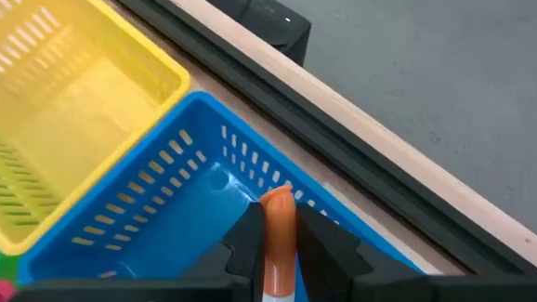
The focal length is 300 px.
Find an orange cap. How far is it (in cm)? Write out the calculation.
Position in the image: (278, 202)
Opposite edges: (277, 188), (281, 296)
Apparent size = √((281 - 277)² + (296 - 188)²) = 108 px
Actual size ≈ 3.7 cm
Depth = focal length · actual size / apparent size = 300 · 3.7 / 108 = 10.3 cm
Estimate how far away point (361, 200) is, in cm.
18.1
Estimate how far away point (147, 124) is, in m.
0.140
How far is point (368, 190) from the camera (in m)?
0.179
